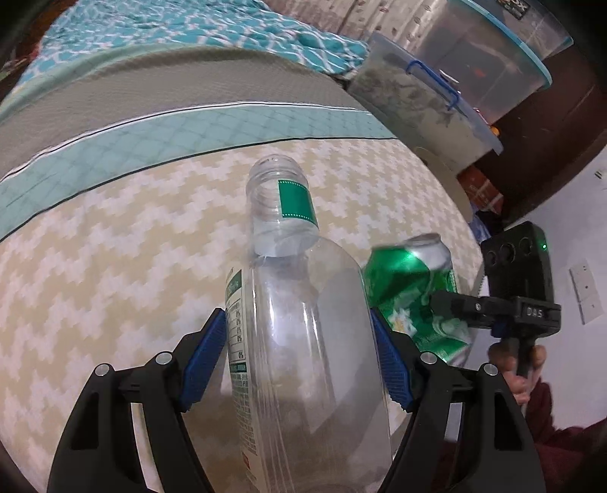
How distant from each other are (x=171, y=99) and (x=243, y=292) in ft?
0.859

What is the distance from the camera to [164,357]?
0.226 ft

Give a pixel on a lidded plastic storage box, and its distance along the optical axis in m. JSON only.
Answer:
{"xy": [436, 102], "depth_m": 0.414}

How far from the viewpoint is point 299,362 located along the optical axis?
80mm

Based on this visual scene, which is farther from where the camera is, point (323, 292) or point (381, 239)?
point (381, 239)

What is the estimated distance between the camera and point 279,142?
0.225 m

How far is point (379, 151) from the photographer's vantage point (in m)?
0.319

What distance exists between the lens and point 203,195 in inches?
6.21

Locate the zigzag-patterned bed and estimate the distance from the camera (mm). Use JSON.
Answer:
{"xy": [114, 247], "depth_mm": 113}

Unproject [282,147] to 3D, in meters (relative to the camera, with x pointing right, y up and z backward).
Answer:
(-0.016, 0.111, -0.222)

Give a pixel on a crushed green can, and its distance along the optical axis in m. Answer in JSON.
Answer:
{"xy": [414, 292], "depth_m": 0.137}

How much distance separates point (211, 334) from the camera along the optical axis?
91 millimetres

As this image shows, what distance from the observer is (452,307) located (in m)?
0.131

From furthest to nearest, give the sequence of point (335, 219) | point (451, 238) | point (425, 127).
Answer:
point (425, 127)
point (451, 238)
point (335, 219)

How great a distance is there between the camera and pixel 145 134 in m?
0.162

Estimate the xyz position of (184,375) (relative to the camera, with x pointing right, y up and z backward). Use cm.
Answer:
(-3.9, -4.1, -6.6)

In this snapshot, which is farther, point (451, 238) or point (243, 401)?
point (451, 238)

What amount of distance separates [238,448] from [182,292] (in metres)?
0.097

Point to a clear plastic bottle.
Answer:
(304, 334)

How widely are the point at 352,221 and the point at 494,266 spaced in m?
0.166

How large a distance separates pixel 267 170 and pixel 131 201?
10.0 centimetres
